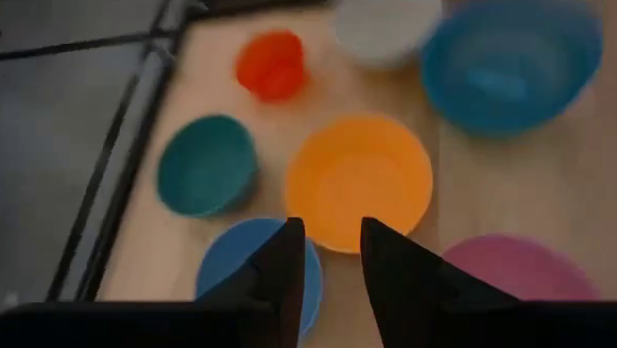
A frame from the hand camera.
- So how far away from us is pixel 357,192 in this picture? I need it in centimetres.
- 44.4 centimetres.
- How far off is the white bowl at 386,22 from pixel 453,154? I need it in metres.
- 0.220 metres.
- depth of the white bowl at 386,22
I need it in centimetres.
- 50.1 centimetres.
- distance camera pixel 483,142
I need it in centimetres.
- 44.0 centimetres.
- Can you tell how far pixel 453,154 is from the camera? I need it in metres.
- 0.444 metres.
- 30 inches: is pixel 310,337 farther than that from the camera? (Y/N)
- N.
